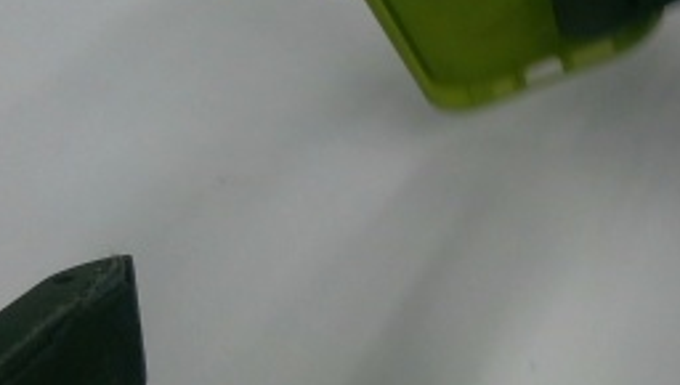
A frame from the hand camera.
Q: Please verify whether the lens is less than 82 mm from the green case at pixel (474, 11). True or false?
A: False
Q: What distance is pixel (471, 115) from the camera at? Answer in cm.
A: 23.9 cm
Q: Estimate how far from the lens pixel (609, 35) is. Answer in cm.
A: 15.7 cm
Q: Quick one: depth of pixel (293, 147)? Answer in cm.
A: 22.4 cm
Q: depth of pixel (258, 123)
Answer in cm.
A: 22.9 cm
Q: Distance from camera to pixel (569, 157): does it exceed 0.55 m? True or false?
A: False
